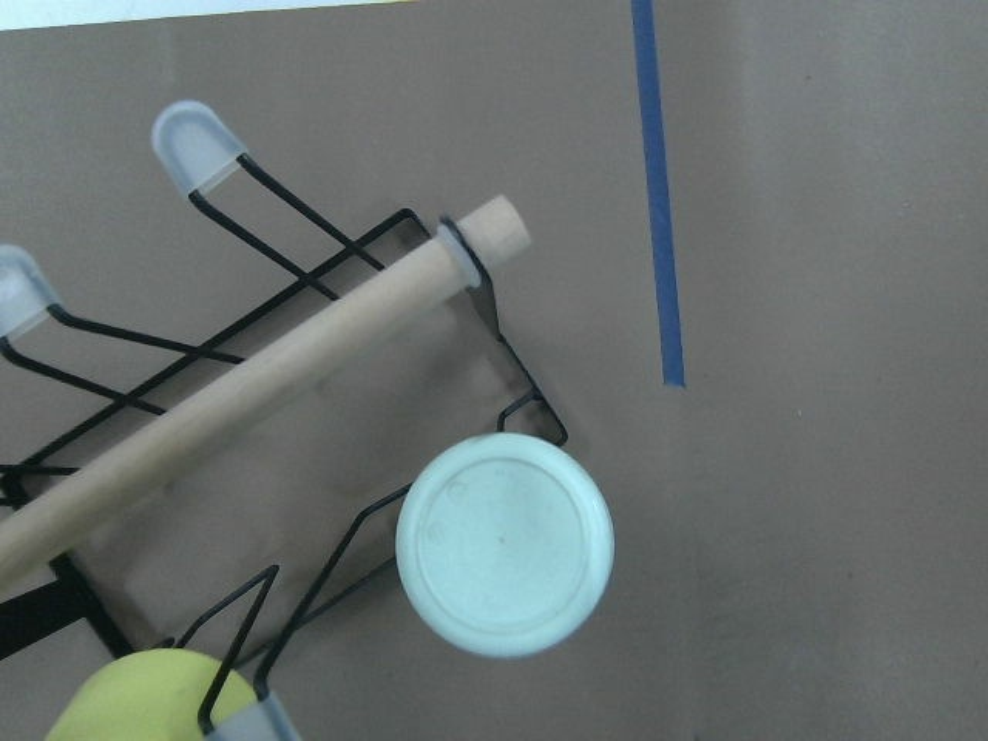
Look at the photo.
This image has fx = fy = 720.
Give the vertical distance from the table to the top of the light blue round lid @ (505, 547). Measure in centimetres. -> 16 centimetres
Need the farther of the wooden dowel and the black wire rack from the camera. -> the black wire rack
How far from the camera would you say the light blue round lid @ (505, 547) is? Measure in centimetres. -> 18 centimetres
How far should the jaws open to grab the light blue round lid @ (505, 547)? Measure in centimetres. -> 6 centimetres
